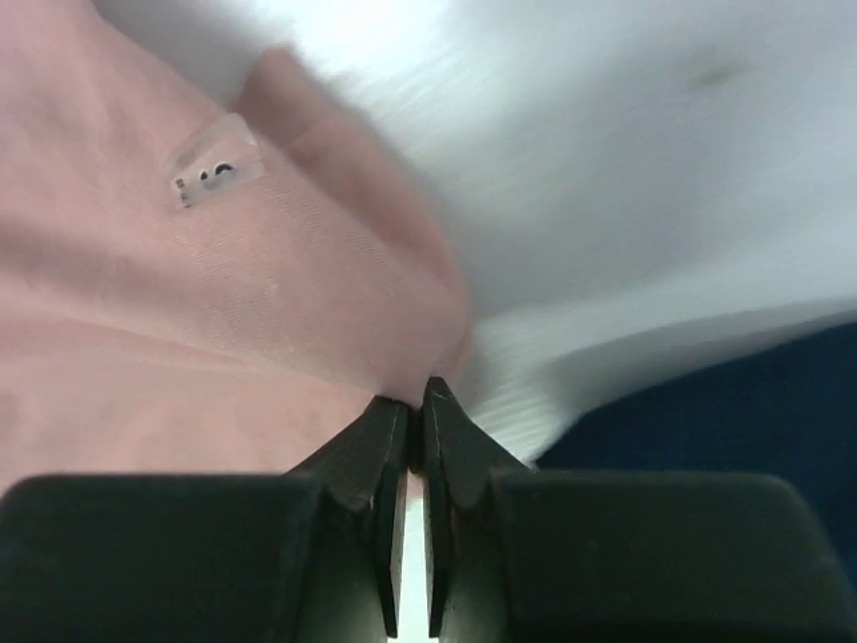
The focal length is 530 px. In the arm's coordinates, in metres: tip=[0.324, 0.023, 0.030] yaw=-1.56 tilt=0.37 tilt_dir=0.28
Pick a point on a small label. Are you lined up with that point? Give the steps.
Small label: at (214, 168)
Where the gripper would land: (424, 339)
Gap right in the picture ≈ -0.046 m
Gap up in the picture ≈ 0.060 m
Picture right, in the arm's axes = (cos(yaw), sin(yaw)) = (cos(-1.56), sin(-1.56)) = (0.011, -1.000)
Picture up, in the arm's axes = (-sin(yaw), cos(yaw)) = (1.000, 0.011)
Move = gap right · picture right + gap up · picture up = -0.046 · (0.011, -1.000) + 0.060 · (1.000, 0.011) = (0.059, 0.047) m
New position = tip + move = (0.324, 0.023) + (0.059, 0.047) = (0.383, 0.070) m
Length of the move = √(0.059² + 0.047²) = 0.075 m
Lined up (within 0.02 m)? 0.075 ≥ 0.02, so no
